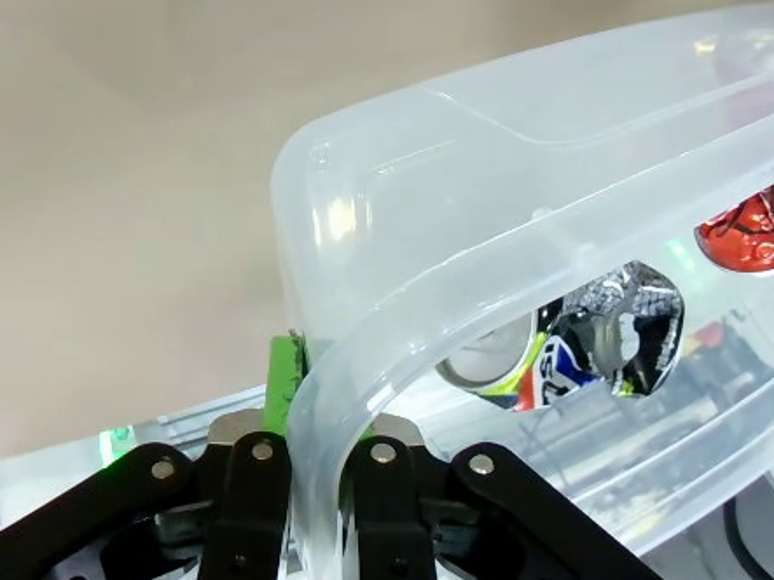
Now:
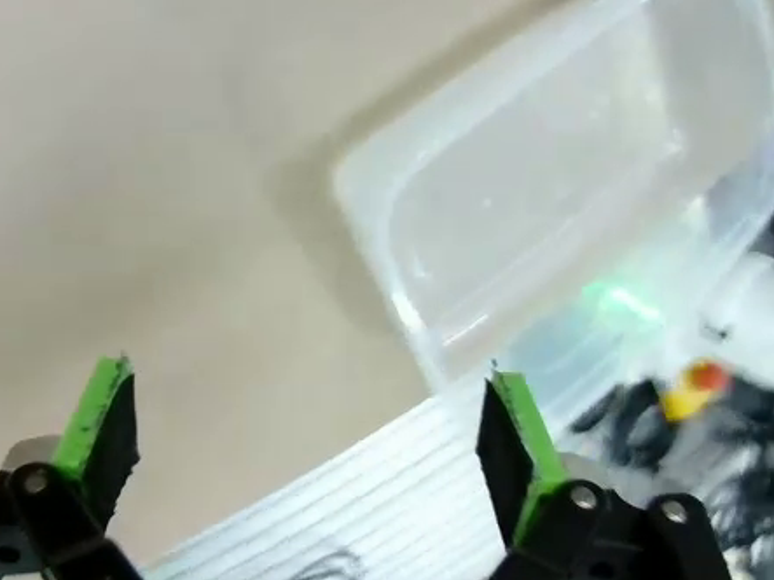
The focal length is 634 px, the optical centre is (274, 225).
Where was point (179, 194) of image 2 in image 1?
[429, 66]
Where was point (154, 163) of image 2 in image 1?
[420, 31]
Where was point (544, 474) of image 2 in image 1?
on the gripper
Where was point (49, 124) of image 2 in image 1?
out of view
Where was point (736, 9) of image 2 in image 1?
out of view
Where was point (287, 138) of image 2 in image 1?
[533, 44]
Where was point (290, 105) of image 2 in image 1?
[547, 16]
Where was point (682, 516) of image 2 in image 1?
on the gripper
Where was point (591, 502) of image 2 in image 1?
on the gripper
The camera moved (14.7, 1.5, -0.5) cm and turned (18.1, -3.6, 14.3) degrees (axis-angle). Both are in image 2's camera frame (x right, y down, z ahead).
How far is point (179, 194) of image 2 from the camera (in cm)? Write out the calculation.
In image 1: (429, 66)
Lens distortion: small
Without the rotation = (429, 66) rotated by (-18.1, 3.6, -14.3) degrees = (446, 229)
Disparity in x = 446 - 179 = 267 px
Pixels from centre = 446 - 274 = 172 px
Depth = (focal length * move right - pixels from centre * move ahead) / disparity = (634 * 14.7 - 172 * (-0.5)) / 267 = (9319.8 - (-86)) / 267 = 9405.8 / 267 = 35.2 cm
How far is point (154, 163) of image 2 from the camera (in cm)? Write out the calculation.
In image 1: (420, 31)
Lens distortion: too large to triangulate
Depth by eye ≈ 33.8 cm
